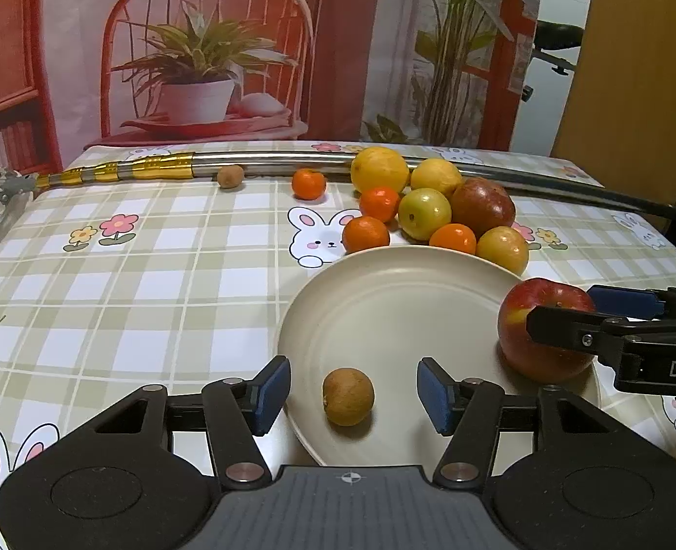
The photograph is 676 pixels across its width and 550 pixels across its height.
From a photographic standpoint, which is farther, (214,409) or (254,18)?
(254,18)

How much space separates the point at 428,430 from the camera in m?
0.173

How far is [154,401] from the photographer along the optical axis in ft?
0.271

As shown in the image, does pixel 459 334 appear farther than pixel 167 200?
No

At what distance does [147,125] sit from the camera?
0.583 m

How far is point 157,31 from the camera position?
47.3 centimetres

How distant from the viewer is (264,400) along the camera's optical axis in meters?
0.100

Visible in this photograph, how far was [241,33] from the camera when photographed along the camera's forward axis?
52.1 centimetres

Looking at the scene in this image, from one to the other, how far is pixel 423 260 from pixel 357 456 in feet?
0.483

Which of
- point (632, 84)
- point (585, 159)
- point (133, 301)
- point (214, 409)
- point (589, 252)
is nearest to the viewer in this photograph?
point (214, 409)

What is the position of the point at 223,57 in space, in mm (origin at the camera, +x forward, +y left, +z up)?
(541, 206, 382)

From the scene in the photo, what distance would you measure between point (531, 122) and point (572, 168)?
50.2 centimetres

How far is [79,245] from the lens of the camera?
271mm

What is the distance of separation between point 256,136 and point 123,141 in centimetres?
26.9

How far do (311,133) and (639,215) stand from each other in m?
0.624

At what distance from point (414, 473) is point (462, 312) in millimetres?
192

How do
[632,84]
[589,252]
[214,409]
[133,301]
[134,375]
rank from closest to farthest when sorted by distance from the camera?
[214,409], [134,375], [133,301], [589,252], [632,84]

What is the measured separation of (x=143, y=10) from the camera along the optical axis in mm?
439

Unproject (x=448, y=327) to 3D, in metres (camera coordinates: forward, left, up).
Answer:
(0.228, -0.072, -0.034)

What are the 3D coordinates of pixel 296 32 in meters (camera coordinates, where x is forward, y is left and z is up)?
(0.542, 0.078, 0.427)

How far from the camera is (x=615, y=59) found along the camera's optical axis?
443 millimetres

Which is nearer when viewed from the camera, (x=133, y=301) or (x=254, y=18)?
(x=133, y=301)

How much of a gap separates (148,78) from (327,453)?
2.187 ft
